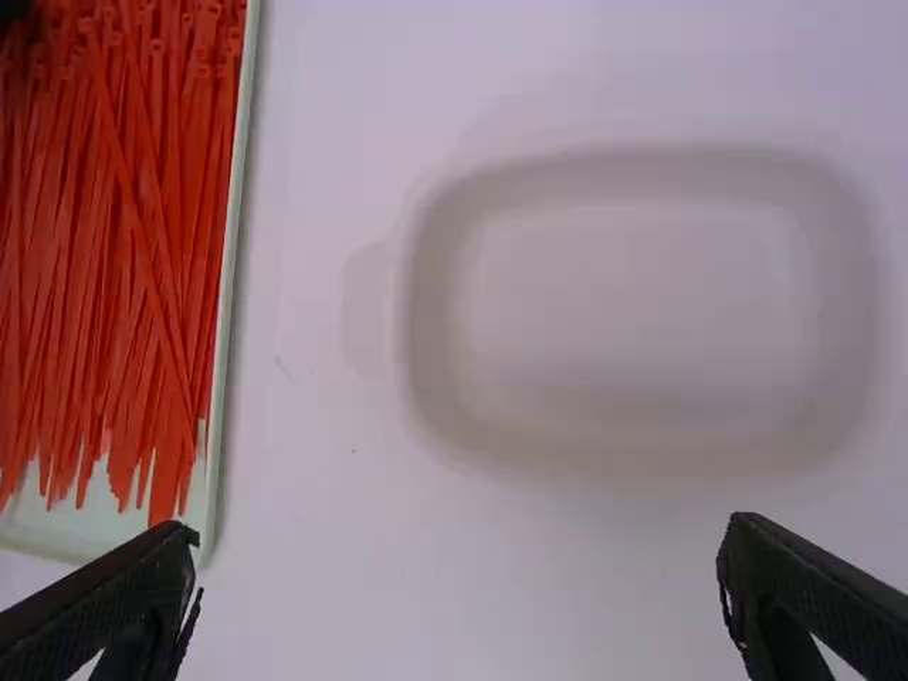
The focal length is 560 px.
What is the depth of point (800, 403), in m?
0.230
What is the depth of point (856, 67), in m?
0.234
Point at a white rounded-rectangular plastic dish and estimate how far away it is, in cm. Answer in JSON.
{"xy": [433, 327], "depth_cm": 26.5}
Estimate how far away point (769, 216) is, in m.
0.237
